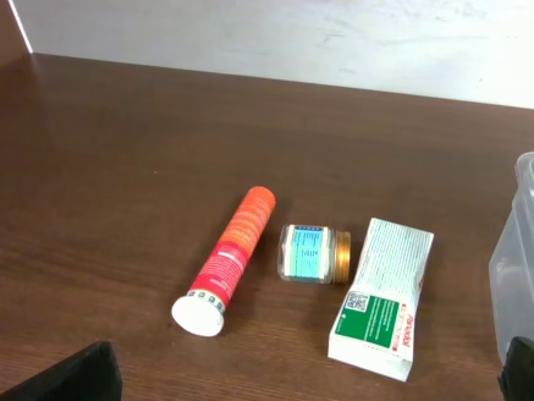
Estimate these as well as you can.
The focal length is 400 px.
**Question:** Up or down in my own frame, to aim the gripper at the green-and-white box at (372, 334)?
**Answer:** down

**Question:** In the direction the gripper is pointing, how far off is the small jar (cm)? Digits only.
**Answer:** 17.6

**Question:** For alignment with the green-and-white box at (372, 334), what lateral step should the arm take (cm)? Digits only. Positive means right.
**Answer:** +3.5

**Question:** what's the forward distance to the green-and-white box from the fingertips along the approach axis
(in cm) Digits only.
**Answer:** 11.6

